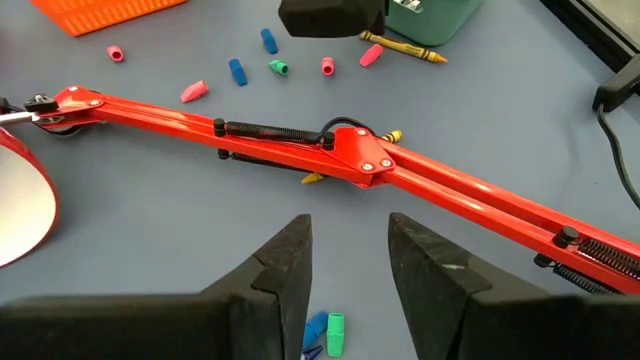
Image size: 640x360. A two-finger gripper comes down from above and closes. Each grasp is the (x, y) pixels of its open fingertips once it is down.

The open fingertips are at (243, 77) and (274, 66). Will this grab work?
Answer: No

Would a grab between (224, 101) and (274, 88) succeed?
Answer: No

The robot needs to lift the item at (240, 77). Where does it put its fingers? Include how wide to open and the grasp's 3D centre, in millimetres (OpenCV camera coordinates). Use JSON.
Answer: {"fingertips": [[221, 79], [253, 68]], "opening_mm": 32, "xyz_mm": [-76, -97, 301]}

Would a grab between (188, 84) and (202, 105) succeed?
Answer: Yes

